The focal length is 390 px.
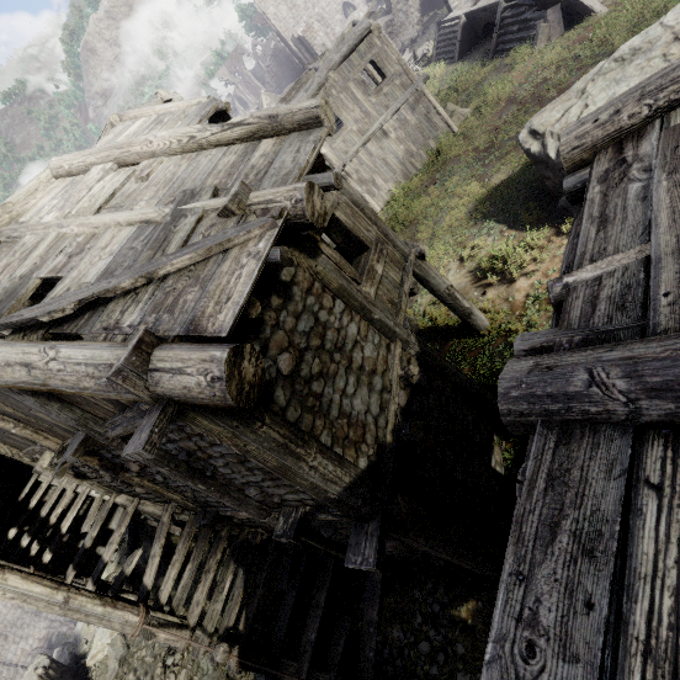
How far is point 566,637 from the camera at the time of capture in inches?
57.6

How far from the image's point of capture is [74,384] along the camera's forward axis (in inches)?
158

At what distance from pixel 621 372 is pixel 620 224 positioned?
1.19 meters

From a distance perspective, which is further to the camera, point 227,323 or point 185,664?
point 185,664

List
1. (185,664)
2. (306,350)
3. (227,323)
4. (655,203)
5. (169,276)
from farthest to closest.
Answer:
(185,664)
(306,350)
(169,276)
(227,323)
(655,203)

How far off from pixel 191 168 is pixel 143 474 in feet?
18.3

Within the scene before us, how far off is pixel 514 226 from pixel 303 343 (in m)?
8.53

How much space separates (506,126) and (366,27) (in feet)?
21.1

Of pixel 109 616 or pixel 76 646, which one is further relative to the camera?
pixel 76 646

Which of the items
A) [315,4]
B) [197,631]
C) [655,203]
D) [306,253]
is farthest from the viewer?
[315,4]

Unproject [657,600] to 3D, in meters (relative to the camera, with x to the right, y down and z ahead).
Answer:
(1.06, 0.87, 1.35)

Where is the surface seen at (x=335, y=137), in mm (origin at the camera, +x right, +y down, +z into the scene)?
(-206, -8498, 16327)

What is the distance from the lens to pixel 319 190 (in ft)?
16.5

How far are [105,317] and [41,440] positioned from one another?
152 inches

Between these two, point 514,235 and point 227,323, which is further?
point 514,235

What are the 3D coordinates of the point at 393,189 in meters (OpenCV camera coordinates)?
(2.41, -6.88, 17.81)

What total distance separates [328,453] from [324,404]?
0.64 meters

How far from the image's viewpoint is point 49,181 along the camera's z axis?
7919 millimetres

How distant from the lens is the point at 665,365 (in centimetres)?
153

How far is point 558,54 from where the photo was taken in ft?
48.1

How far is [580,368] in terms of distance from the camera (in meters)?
1.79

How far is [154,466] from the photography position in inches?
228

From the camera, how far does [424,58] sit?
90.9ft
